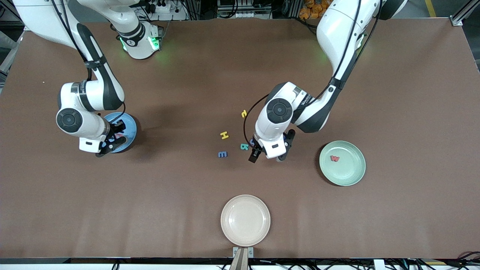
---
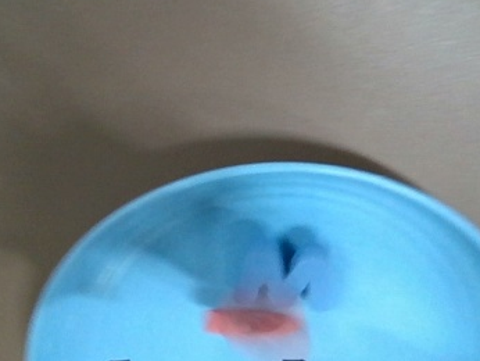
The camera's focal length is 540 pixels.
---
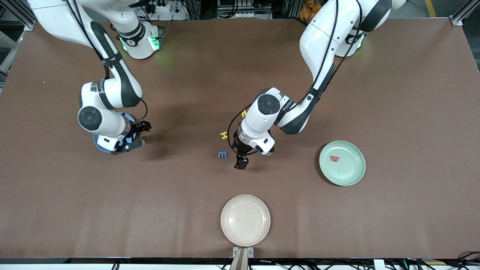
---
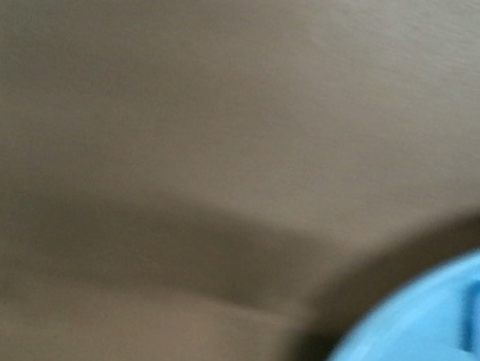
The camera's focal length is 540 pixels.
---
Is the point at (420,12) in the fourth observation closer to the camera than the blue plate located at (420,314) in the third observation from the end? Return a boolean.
True
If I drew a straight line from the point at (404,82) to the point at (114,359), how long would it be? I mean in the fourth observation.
~6.3 inches
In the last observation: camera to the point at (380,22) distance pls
~7.0 inches
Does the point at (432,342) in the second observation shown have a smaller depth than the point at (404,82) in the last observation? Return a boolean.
False
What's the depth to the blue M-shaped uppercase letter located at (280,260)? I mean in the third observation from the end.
~7.8 inches
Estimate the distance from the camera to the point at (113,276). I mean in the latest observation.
~8.3 inches
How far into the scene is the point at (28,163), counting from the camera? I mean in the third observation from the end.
~7.8 inches
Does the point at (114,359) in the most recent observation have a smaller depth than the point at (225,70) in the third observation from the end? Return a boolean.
False
